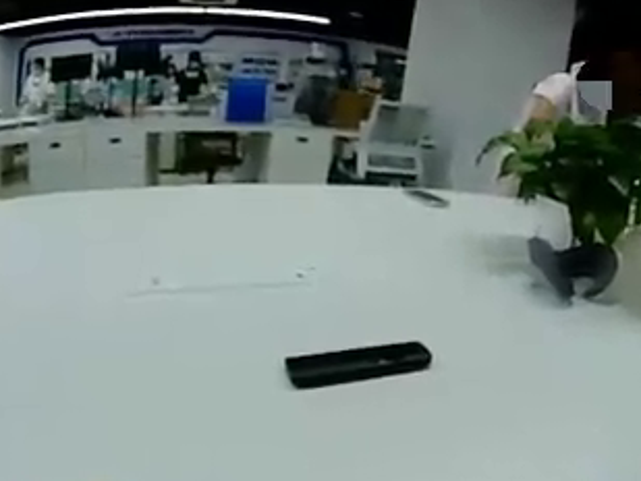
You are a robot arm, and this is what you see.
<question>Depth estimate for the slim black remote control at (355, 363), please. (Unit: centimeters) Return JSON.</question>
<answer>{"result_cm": 41.5}</answer>
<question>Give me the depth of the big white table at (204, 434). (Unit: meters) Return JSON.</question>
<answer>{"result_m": 0.321}</answer>
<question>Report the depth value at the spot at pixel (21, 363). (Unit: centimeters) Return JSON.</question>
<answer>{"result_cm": 36.8}</answer>
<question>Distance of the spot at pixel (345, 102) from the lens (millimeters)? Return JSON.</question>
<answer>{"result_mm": 3022}</answer>
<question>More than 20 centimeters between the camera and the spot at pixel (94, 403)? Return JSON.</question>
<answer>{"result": true}</answer>
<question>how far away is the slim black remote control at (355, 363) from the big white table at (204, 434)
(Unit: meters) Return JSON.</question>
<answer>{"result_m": 0.164}</answer>
